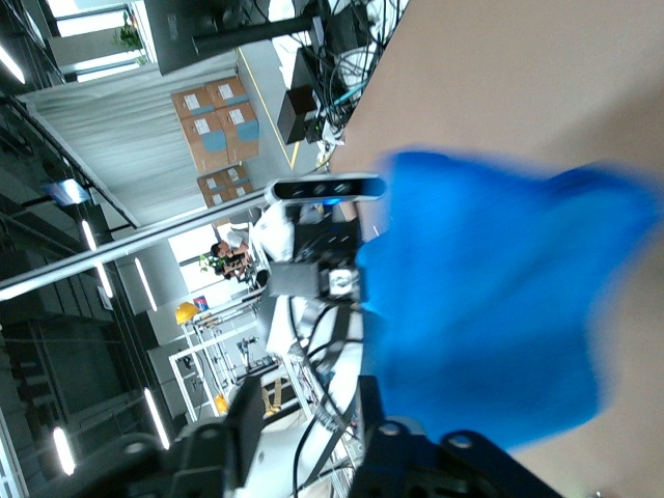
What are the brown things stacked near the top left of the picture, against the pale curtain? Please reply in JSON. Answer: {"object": "cardboard boxes"}
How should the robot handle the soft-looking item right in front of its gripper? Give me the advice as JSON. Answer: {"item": "blue cloth-like item", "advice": "Pinch a fold or edge gently, lift slowly, and keep it clear of the cables and the other arm so it doesn't snag."}
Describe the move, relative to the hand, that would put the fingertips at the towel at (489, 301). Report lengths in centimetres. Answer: 9 cm right; 3 cm up; 5 cm forward
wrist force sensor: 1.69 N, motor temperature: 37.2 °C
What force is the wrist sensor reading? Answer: 1.69 N
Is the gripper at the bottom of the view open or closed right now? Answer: It looks open.
